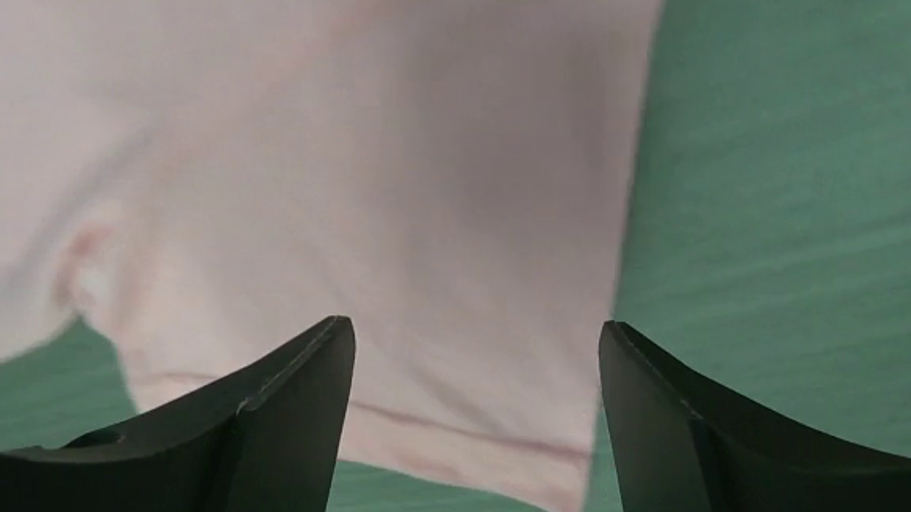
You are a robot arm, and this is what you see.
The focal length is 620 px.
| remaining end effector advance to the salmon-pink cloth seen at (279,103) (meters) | 0.068 |
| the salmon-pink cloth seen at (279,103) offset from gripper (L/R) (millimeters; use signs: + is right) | -57 |
